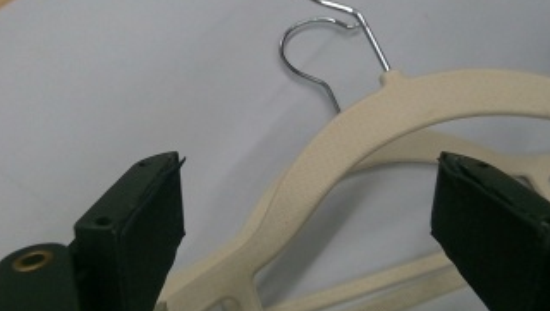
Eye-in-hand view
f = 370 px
Query: what depth is the spot at (325, 83) at
Result: About 0.203 m.
Query: How far is the spot at (452, 50) located from the spot at (325, 83)?
Result: About 0.078 m.
Query: Estimate how far from the lens the spot at (263, 83) is.
Result: About 0.206 m.
